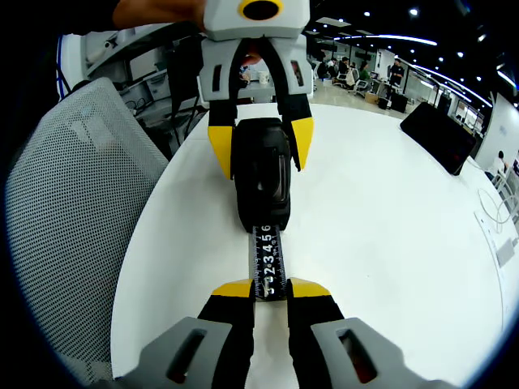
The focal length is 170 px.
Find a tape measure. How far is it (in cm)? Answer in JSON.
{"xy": [269, 267], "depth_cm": 12.6}
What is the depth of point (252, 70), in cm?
88.4
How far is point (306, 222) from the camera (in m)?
0.165
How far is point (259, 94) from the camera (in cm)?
82.6
